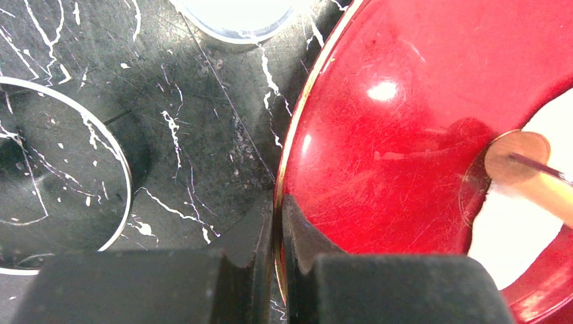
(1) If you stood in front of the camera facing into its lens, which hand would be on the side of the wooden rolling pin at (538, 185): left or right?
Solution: left
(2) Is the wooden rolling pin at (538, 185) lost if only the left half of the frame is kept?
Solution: yes
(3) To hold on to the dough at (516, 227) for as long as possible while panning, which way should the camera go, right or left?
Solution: right
